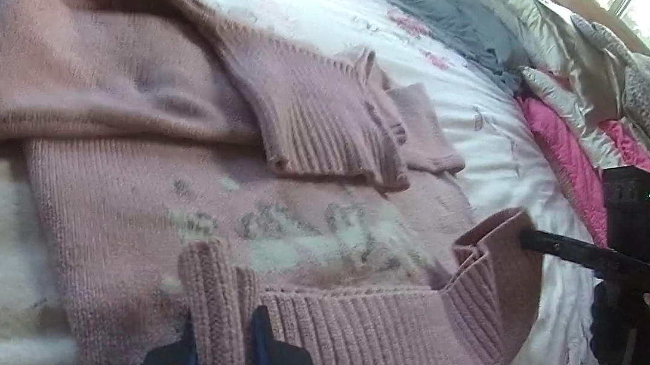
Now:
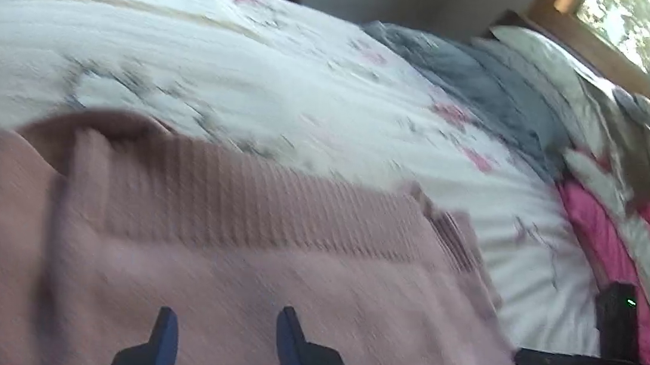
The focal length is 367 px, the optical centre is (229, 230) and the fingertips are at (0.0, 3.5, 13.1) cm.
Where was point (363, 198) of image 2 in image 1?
[320, 56]
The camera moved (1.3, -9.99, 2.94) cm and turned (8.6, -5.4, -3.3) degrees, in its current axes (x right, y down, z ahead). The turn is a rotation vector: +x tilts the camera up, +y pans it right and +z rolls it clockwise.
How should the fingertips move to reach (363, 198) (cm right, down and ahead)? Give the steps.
In image 1: (320, 56)
Lens distortion: too large to triangulate
Depth ≈ 31.2 cm
Right of the camera ≈ 12.0 cm
Down from the camera ≈ -2.8 cm
From the fingertips = (right, down, depth) - fingertips = (12.0, -2.8, 31.2) - (0.0, 3.5, 13.1) = (12.0, -6.3, 18.1) cm
Between the fingers? no
